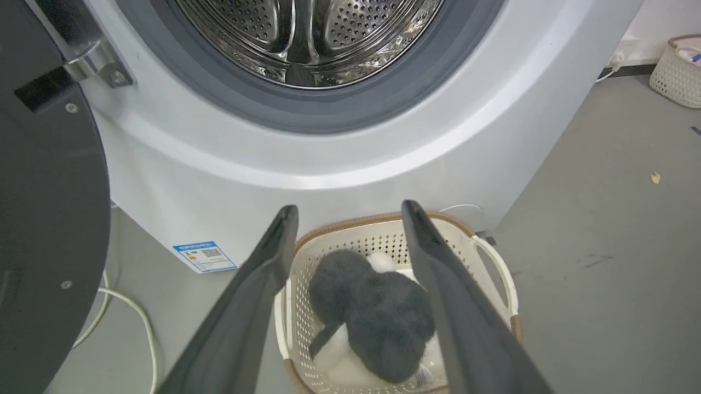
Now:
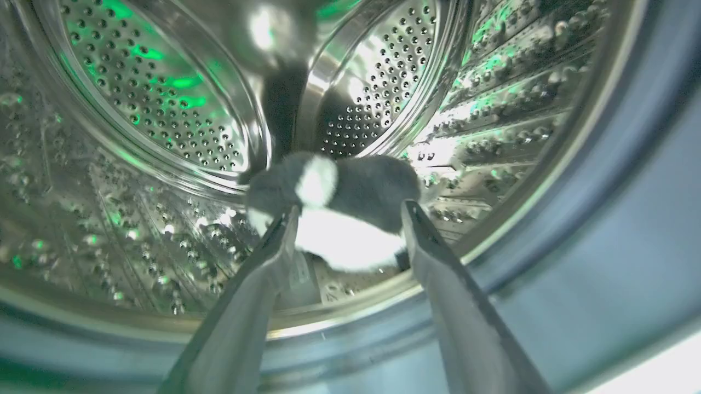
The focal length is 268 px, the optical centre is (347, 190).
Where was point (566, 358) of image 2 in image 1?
[411, 77]
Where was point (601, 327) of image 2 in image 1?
[426, 62]
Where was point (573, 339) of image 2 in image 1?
[415, 70]
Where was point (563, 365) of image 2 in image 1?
[409, 80]
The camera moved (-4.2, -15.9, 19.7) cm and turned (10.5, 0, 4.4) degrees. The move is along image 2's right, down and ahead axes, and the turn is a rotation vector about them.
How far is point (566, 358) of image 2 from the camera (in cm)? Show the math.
Match in image 1: (411, 77)
Lens distortion: too large to triangulate
Depth by eye ≈ 12.5 cm
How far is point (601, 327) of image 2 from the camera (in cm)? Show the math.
Match in image 1: (426, 62)
Lens distortion: too large to triangulate
Depth by eye ≈ 12.1 cm
